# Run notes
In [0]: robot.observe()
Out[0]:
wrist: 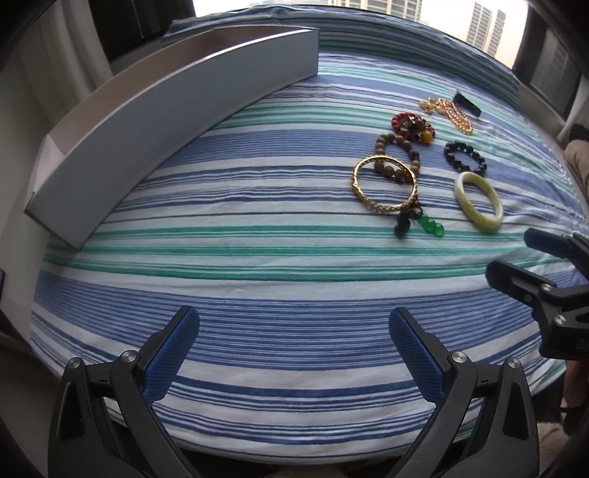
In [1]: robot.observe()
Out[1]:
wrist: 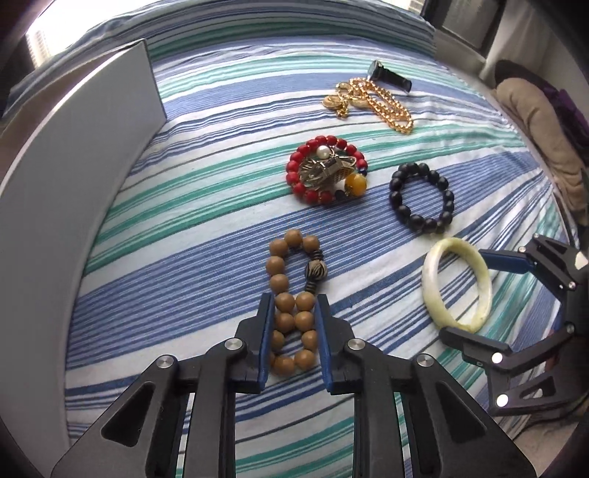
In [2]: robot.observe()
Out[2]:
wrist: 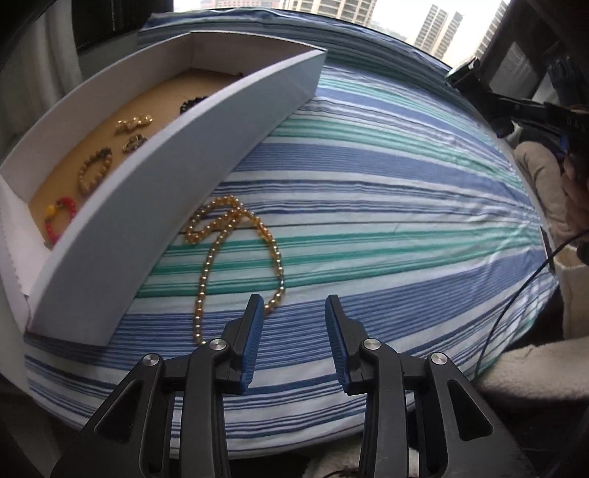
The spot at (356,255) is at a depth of 20.7 centimetres.
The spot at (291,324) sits 16.7 centimetres from the camera.
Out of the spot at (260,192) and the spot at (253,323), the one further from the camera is the spot at (260,192).
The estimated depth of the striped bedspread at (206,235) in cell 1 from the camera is 14.3 centimetres.
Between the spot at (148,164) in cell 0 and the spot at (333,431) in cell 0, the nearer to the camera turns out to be the spot at (333,431) in cell 0.
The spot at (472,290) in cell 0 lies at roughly 15.5 centimetres from the camera.
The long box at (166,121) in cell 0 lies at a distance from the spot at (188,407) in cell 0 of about 28.5 centimetres.
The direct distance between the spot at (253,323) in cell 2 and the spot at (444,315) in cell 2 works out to 20.7 centimetres.
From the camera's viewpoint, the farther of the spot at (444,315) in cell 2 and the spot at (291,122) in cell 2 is the spot at (291,122) in cell 2.
